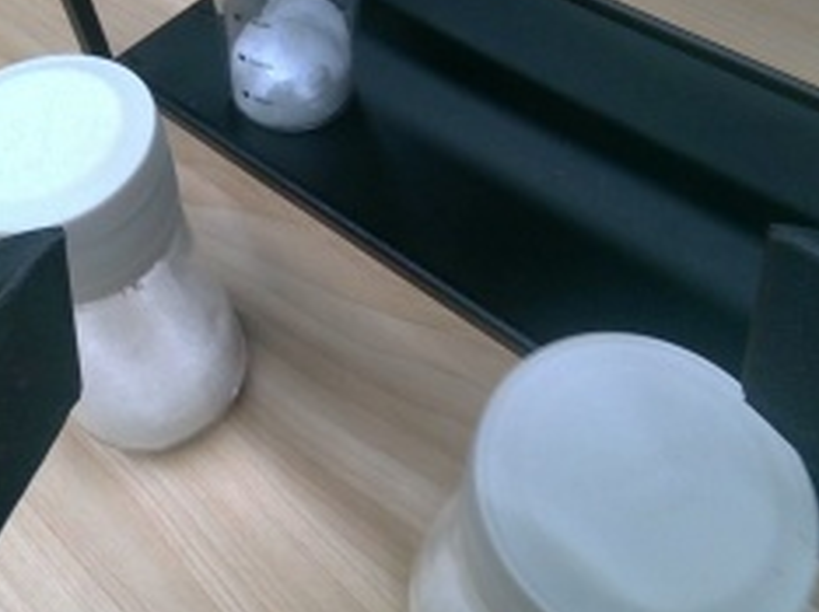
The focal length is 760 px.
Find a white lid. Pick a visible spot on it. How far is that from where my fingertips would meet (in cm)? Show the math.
Where the fingertips would meet: pixel (395, 248), depth ~ 11.2 cm
White lid: pixel (43, 155), depth ~ 17.2 cm
Ahead = object depth - fingertip depth = 17.2 - 11.2 = 6.0 cm
Right of the fingertips ~ -7.5 cm
Down from the fingertips ~ -1.7 cm
Total distance = sqrt(ahead**2 + right**2 + down**2) = sqrt(6.0**2 + (-7.5)**2 + (-1.7)**2) = 9.8 cm
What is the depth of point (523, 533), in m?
0.12
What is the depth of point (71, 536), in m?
0.25
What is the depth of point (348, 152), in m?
0.33
